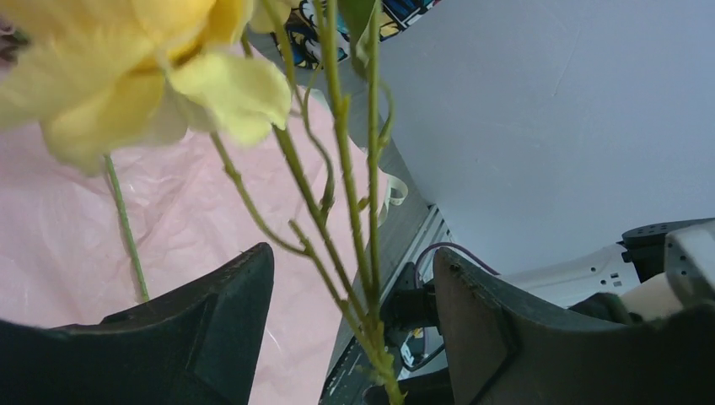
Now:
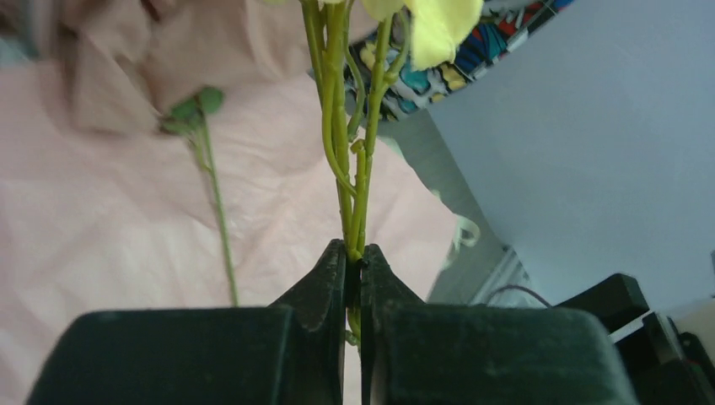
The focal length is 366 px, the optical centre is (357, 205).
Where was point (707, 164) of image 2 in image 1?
[608, 123]
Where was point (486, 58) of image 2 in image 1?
[420, 5]
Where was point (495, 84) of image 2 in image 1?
[423, 35]
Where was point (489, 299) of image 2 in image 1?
[419, 257]
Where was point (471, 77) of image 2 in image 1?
[404, 23]
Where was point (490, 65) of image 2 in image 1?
[423, 11]
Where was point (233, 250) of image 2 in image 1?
[134, 219]
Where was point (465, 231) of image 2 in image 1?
[394, 190]
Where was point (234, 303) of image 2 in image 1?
[139, 285]
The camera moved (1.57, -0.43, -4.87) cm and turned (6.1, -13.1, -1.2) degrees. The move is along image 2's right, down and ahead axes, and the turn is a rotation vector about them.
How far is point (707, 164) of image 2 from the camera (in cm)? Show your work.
Match in image 1: (608, 123)
Lens distortion: small
Corrected for the turn = (608, 123) rotated by (-6.1, 13.1, 1.2) degrees = (751, 157)
Disparity in x = 751 - 707 = 44 px
Pixels from centre = 751 - 357 = 394 px
Depth = (focal length × move right - pixels from centre × move ahead) / disparity = (366 × 1.57 - 394 × (-4.87)) / 44 = (574.62 - (-1918.78)) / 44 = 2493.4 / 44 = 56.7 cm
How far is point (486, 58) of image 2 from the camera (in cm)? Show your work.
Match in image 1: (420, 5)
Lens distortion: small
Corrected for the turn = (420, 5) rotated by (-6.1, 13.1, 1.2) degrees = (510, 44)
Disparity in x = 510 - 486 = 24 px
Pixels from centre = 510 - 357 = 153 px
Depth = (focal length × move right - pixels from centre × move ahead) / disparity = (366 × 1.57 - 153 × (-4.87)) / 24 = (574.62 - (-745.11)) / 24 = 1319.73 / 24 = 55.0 cm
